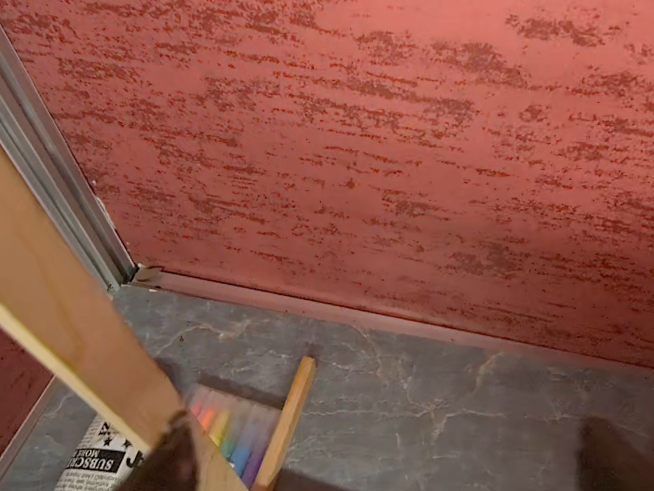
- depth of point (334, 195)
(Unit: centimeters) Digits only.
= 43.3
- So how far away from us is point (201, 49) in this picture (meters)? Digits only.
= 0.354
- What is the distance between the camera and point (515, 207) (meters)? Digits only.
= 0.378
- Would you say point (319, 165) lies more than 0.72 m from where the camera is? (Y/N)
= N
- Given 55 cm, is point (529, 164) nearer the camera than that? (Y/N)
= Y
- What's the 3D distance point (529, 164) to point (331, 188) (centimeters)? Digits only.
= 17.3
